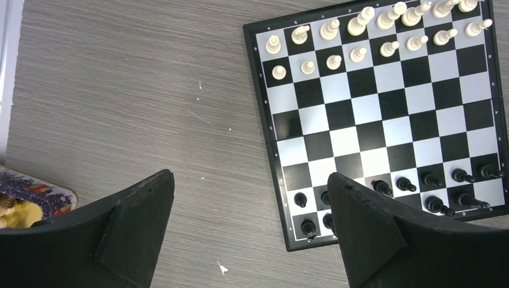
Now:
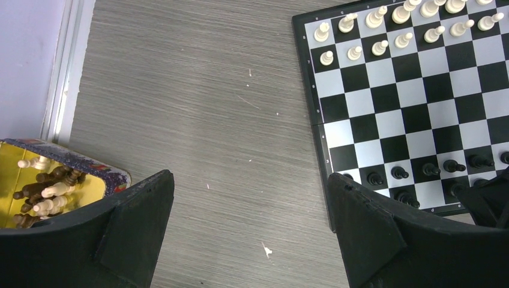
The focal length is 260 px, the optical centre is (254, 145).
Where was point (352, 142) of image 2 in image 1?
[306, 160]
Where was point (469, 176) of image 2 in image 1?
[421, 194]
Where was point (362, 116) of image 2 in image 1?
[316, 133]
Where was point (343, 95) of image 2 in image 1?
[296, 111]
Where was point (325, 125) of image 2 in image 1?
[278, 142]
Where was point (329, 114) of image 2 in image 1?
[282, 131]
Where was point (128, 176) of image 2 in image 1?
[74, 195]
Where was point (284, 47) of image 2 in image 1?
[235, 58]
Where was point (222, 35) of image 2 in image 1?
[169, 44]
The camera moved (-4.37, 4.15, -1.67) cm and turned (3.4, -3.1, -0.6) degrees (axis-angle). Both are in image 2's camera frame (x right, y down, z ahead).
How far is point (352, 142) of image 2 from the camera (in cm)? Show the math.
Match in image 1: (306, 160)
Lens distortion: small
With the camera's turn undone = (306, 160) rotated by (-3.4, 3.1, 0.6) degrees = (321, 176)
Parallax in y = 176 - 142 = 34 px
Pixels from centre = 176 - 145 = 31 px
Depth = (focal length × move down - pixels from centre × move ahead) / parallax = (260 × 4.15 - 31 × (-1.67)) / 34 = (1079 - (-51.77)) / 34 = 1130.77 / 34 = 33.3 cm
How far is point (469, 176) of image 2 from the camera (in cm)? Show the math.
Match in image 1: (421, 194)
Lens distortion: small
With the camera's turn undone = (421, 194) rotated by (-3.4, 3.1, 0.6) degrees = (443, 214)
Parallax in y = 214 - 176 = 38 px
Pixels from centre = 214 - 145 = 69 px
Depth = (focal length × move down - pixels from centre × move ahead) / parallax = (260 × 4.15 - 69 × (-1.67)) / 38 = (1079 - (-115.23)) / 38 = 1194.23 / 38 = 31.4 cm
